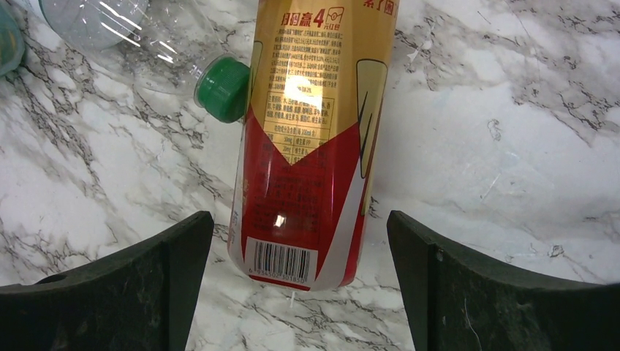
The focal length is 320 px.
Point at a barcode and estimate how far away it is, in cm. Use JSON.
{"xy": [283, 262], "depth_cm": 13.9}
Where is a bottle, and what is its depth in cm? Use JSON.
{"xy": [322, 55], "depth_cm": 12.5}
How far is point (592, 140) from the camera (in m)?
0.17
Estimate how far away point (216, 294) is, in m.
0.23
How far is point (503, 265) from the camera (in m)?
0.08
